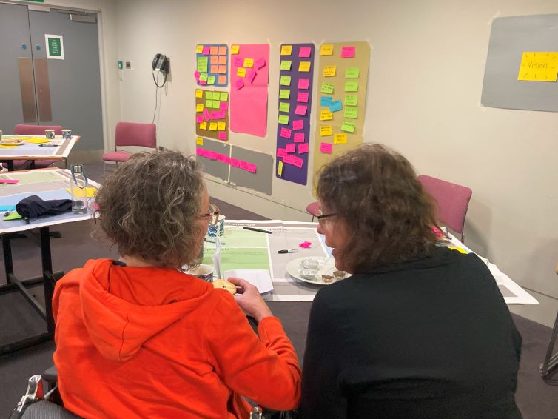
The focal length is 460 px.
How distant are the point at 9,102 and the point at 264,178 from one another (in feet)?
12.7

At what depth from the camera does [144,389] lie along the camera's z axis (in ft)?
2.80

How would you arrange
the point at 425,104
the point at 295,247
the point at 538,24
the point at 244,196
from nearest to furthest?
the point at 295,247 → the point at 538,24 → the point at 425,104 → the point at 244,196

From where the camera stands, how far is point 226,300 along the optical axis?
92 cm

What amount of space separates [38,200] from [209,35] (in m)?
3.34

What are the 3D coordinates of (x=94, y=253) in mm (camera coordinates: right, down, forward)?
(-1490, 355, 3663)

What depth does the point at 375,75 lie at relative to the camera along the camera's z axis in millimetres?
3451

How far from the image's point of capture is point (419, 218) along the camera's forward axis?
3.23ft

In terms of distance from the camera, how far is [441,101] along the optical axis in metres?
3.09

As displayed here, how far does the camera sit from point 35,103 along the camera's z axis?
244 inches

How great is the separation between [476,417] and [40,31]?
6.88 m

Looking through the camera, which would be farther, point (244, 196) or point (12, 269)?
point (244, 196)

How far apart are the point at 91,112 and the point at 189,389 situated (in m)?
6.61

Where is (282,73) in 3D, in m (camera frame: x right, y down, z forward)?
(0.03, -1.24, 4.17)

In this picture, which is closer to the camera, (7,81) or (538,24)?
(538,24)

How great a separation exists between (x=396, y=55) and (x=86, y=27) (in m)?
4.94

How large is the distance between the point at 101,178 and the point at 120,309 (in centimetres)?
32

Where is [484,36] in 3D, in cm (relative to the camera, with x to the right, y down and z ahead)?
(125, -106, 281)

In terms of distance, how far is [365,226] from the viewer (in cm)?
97

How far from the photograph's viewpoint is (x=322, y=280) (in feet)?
5.22

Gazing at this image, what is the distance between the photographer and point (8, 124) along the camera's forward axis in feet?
19.9

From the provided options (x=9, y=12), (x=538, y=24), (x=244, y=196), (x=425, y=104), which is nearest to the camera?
(x=538, y=24)

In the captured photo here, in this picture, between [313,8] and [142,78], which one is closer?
[313,8]
